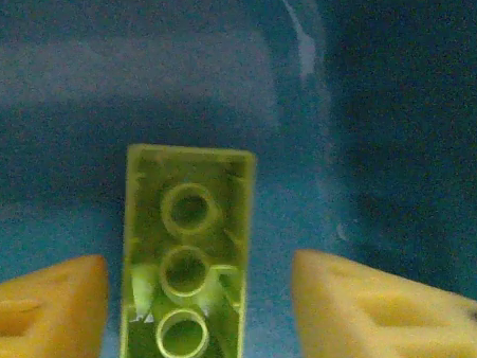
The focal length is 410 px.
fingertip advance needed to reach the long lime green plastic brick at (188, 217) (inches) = 0.6
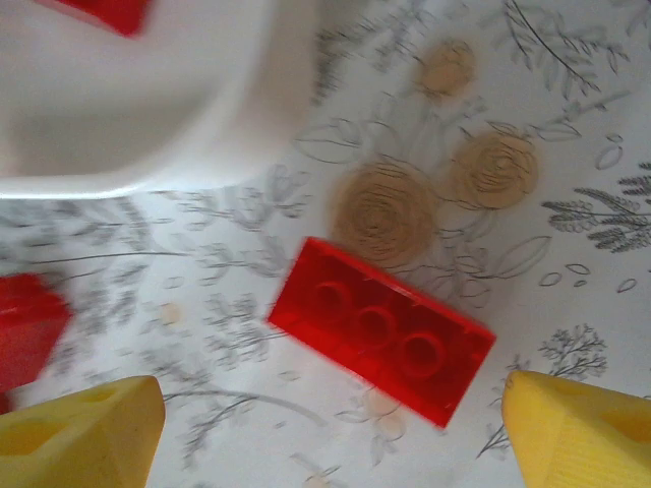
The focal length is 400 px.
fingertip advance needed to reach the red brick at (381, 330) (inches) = 1.1
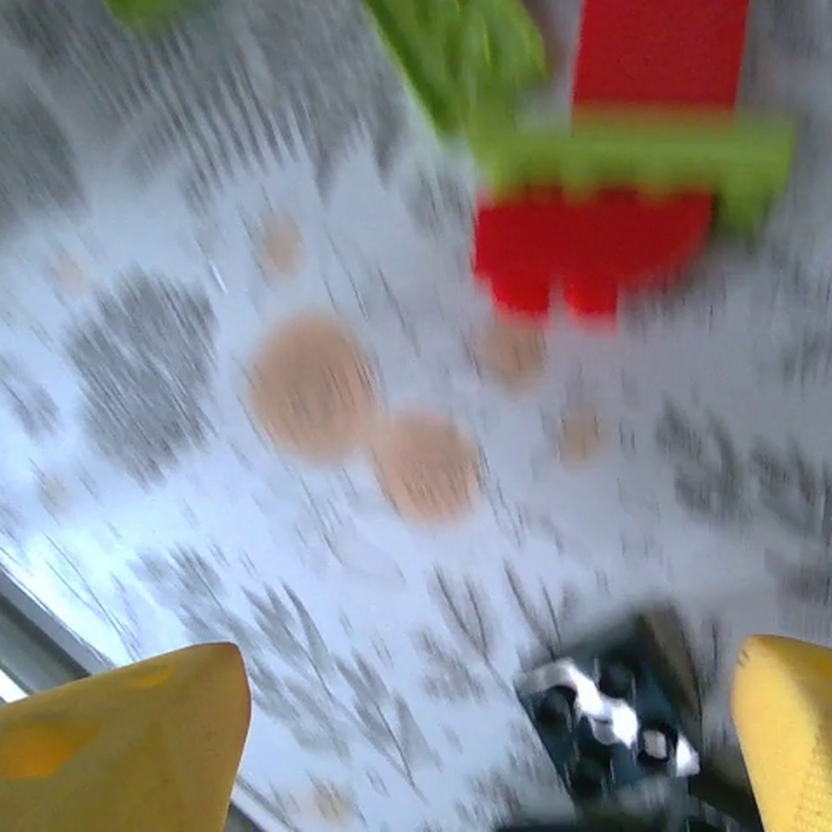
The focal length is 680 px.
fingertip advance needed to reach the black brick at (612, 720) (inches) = 1.4
